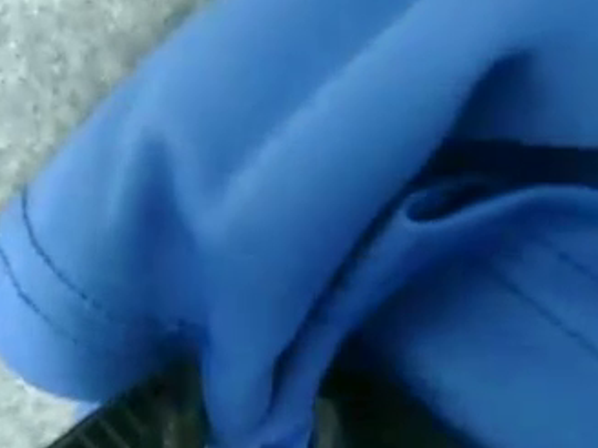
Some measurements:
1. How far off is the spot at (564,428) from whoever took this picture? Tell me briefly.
117 mm or so.
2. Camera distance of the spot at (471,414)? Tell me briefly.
It's roughly 118 mm from the lens.
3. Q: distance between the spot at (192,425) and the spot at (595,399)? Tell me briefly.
Roughly 56 mm in a straight line.
